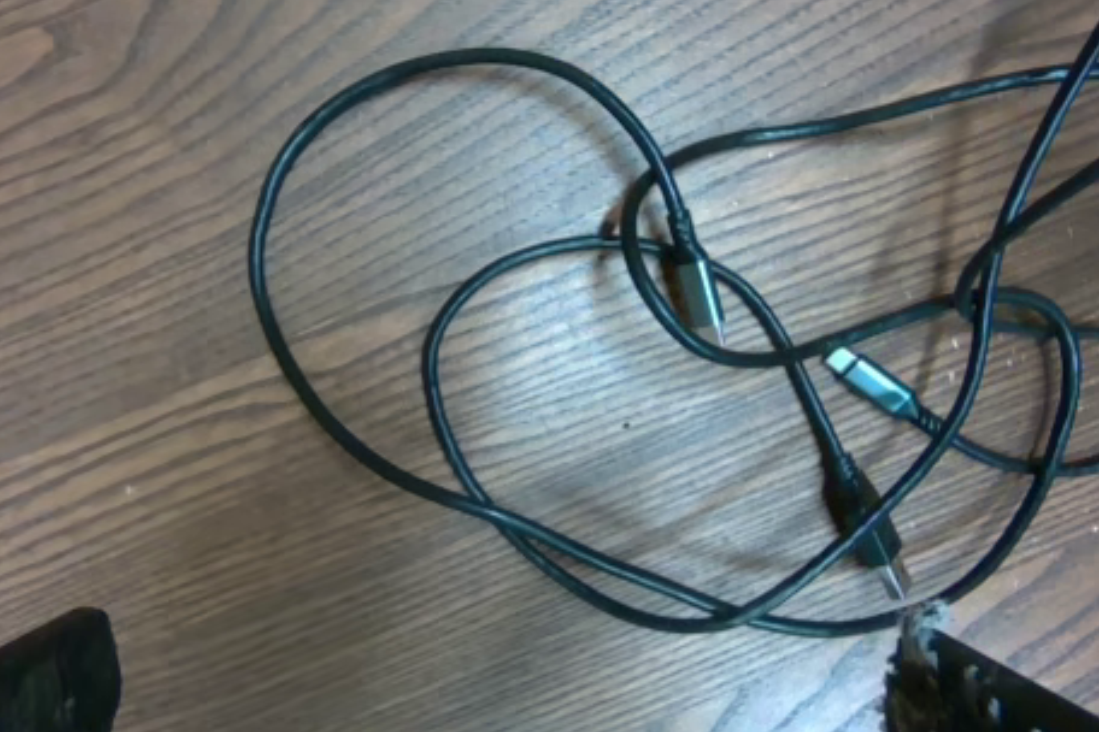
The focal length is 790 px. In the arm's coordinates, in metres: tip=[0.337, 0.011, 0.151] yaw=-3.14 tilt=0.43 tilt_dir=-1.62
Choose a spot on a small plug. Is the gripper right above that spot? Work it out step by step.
Small plug: pixel (849, 490)
Where the gripper would land: (502, 475)
Offset right in the image: about 0.110 m
Offset up in the image: about -0.003 m
Image right, in the arm's axes = (cos(yaw), sin(yaw)) = (cos(-3.14), sin(-3.14)) = (-1.000, -0.002)
Image up, in the arm's axes = (-sin(yaw), cos(yaw)) = (0.002, -1.000)
Move = offset right * image right + offset up * image up = 0.110 * (-1.000, -0.002) + (-0.003) * (0.002, -1.000) = (-0.110, 0.003) m
New position = tip + move = (0.337, 0.011) + (-0.110, 0.003) = (0.227, 0.014) m
Length of the move = sqrt((-0.110)^2 + 0.003^2) = 0.110 m
Lined up (within 0.02 m)? 0.110 >= 0.02, so no
